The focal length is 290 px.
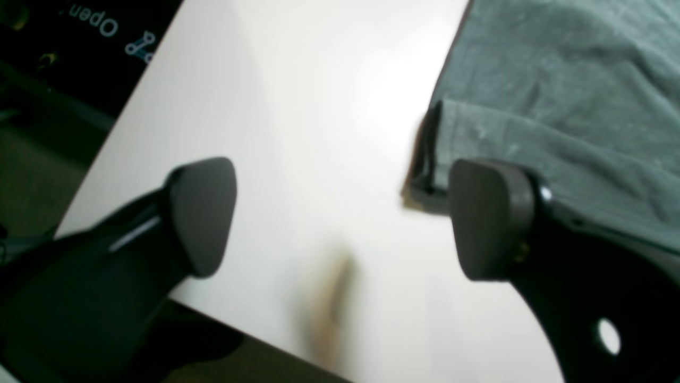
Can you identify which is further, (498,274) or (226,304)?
(226,304)

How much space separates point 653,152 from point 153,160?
0.322m

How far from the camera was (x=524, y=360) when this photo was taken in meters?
0.174

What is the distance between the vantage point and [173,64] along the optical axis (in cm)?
19.0

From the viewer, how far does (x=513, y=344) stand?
0.174 metres

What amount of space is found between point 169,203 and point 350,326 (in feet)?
0.456

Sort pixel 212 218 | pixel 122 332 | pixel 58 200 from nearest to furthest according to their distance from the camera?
pixel 122 332
pixel 212 218
pixel 58 200

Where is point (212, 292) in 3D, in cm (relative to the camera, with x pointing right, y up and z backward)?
(-8.1, -5.9, -17.4)

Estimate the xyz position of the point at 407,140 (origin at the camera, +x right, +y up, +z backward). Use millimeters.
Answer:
(40, 35, -187)

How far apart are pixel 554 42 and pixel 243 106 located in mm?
207

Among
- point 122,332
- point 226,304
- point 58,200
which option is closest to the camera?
point 122,332

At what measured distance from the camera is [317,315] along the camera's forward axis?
6.83 inches

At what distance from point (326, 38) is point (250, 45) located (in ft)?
0.168

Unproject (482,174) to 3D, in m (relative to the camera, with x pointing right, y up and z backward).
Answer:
(0.035, 0.005, -0.075)

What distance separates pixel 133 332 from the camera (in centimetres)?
6.3

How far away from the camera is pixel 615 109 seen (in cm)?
18.6

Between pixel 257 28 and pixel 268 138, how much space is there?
7.7 cm

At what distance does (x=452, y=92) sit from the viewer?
185 millimetres

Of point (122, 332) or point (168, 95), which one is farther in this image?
point (168, 95)

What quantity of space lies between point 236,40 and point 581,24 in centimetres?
22.8

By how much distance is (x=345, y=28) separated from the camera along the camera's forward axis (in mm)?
195

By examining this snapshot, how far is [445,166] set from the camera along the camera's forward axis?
0.162 m

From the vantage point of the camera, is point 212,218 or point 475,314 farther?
point 475,314
